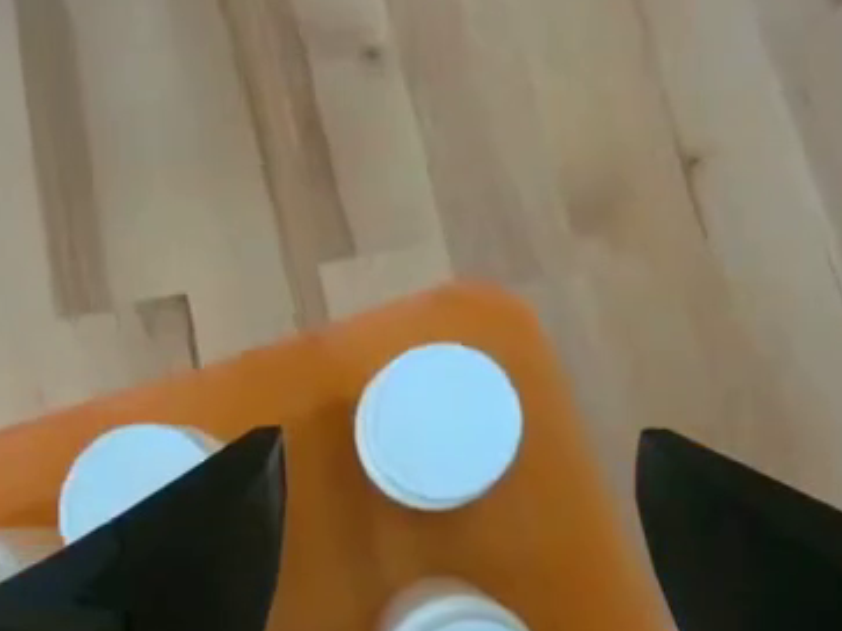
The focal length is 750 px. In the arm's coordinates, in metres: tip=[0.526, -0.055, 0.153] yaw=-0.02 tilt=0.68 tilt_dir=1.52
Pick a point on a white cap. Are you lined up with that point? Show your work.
White cap: at (439, 423)
Going straight down, the gripper lands at: (437, 503)
Error right in the picture ≈ 0.001 m
Error up in the picture ≈ 0.017 m
Picture right, in the arm's axes = (cos(yaw), sin(yaw)) = (cos(-0.02), sin(-0.02)) = (1.000, -0.020)
Picture up, in the arm's axes = (-sin(yaw), cos(yaw)) = (0.020, 1.000)
Move = error right × picture right + error up × picture up = 0.001 × (1.000, -0.020) + 0.017 × (0.020, 1.000) = (0.001, 0.017) m
New position = tip + move = (0.526, -0.055) + (0.001, 0.017) = (0.527, -0.038) m
Length of the move = √(0.001² + 0.017²) = 0.017 m
Lined up (within 0.02 m)? 0.017 < 0.02, so yes
